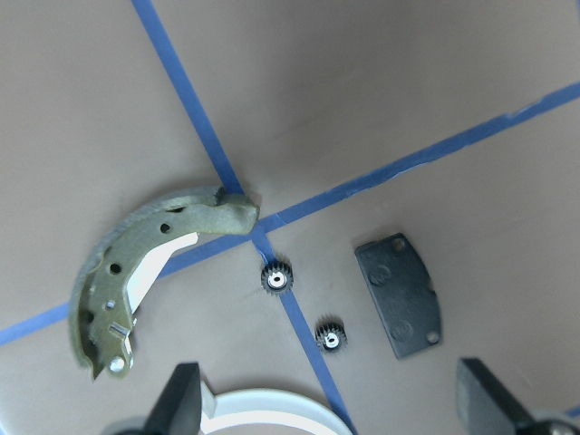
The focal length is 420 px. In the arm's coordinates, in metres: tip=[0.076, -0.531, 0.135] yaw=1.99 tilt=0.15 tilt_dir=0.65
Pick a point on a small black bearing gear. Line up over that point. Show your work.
Small black bearing gear: pixel (276, 275)
Spot straight below the gripper: (303, 251)
Error right in the picture ≈ -0.020 m
Error up in the picture ≈ -0.014 m
Picture right, in the arm's axes = (cos(yaw), sin(yaw)) = (cos(1.99), sin(1.99)) = (-0.407, 0.913)
Picture up, in the arm's axes = (-sin(yaw), cos(yaw)) = (-0.913, -0.407)
Move = error right × picture right + error up × picture up = -0.020 × (-0.407, 0.913) + (-0.014) × (-0.913, -0.407) = (0.021, -0.013) m
Goal = tip + move = (0.076, -0.531) + (0.021, -0.013) = (0.097, -0.544) m
Distance to move = √(0.021² + (-0.013)²) = 0.025 m
Lined up to begin with (within 0.02 m)? 0.025 ≥ 0.02, so no
